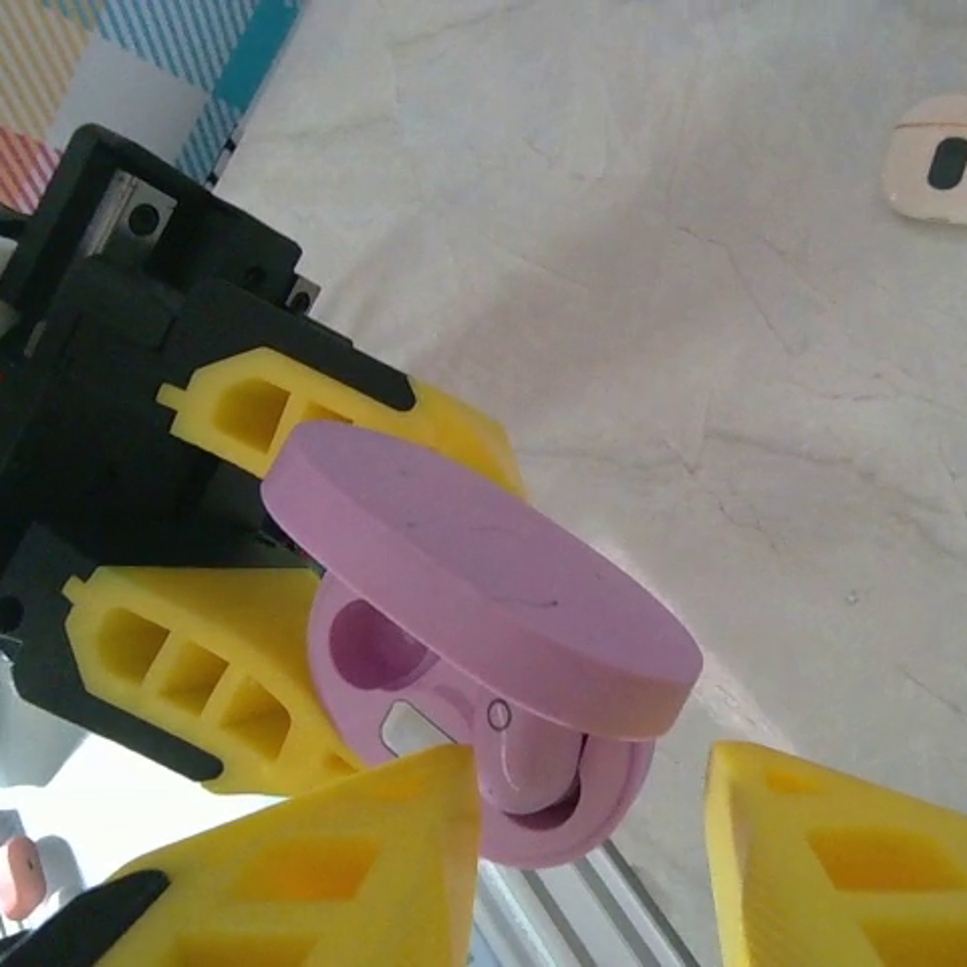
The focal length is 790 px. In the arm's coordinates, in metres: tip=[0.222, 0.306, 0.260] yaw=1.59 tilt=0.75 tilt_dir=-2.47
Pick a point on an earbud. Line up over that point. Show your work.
Earbud: pixel (526, 746)
Going straight down, the gripper lands at: (646, 758)
Error right in the picture: about -0.014 m
Error up in the picture: about 0.001 m
Picture right, in the arm's axes = (cos(yaw), sin(yaw)) = (cos(1.59), sin(1.59)) = (-0.019, 1.000)
Picture up, in the arm's axes = (-sin(yaw), cos(yaw)) = (-1.000, -0.019)
Move = error right * picture right + error up * picture up = -0.014 * (-0.019, 1.000) + 0.001 * (-1.000, -0.019) = (-0.001, -0.014) m
Target = tip + move = (0.222, 0.306) + (-0.001, -0.014) = (0.221, 0.292) m
Length of the move = sqrt((-0.001)^2 + (-0.014)^2) = 0.014 m
Lined up before the move (within 0.02 m)? 0.014 < 0.02, so yes
